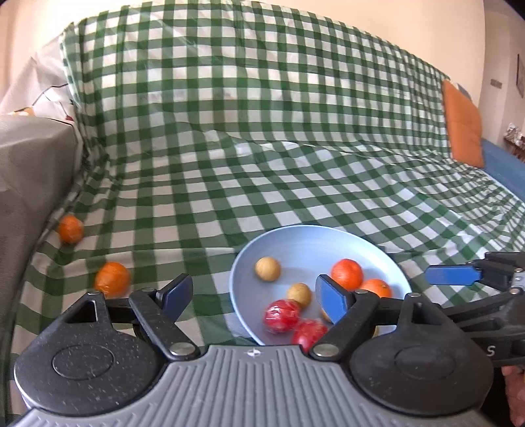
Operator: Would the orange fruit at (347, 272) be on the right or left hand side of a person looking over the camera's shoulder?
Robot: right
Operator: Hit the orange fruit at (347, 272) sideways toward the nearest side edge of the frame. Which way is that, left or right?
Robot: right
